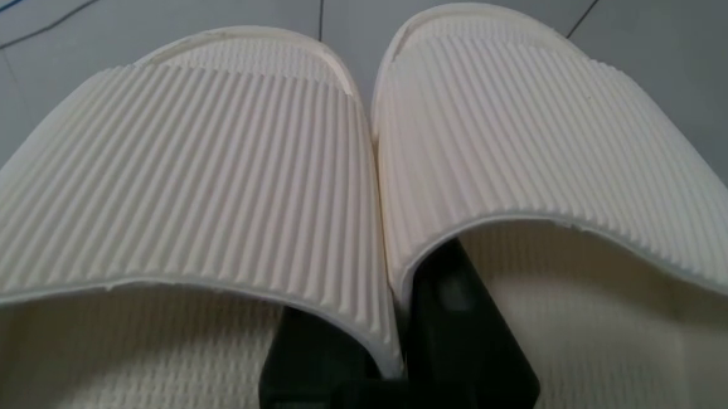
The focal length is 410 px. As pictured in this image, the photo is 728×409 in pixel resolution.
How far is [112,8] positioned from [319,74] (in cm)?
89.7

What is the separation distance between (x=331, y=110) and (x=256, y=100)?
0.072 feet

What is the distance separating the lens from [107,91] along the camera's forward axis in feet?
0.365

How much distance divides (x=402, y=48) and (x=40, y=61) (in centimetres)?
91.5

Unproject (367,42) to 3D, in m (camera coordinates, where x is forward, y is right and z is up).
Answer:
(0.451, 0.003, 0.178)

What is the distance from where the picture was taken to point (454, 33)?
0.166m

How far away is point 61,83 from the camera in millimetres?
763

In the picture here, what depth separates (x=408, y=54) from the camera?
149 mm

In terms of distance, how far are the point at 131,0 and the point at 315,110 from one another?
93.0cm

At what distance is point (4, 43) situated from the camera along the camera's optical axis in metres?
0.784

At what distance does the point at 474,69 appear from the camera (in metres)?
0.127

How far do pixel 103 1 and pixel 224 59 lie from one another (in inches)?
35.29

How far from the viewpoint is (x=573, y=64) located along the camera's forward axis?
0.434 feet

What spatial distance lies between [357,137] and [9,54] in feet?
3.267

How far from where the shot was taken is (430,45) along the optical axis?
0.146 meters

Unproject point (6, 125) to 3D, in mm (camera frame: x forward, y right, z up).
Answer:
(735, -664, 148)

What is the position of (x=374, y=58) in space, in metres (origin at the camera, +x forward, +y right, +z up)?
(0.459, 0.012, 0.163)

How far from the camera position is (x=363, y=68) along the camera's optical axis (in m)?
0.492
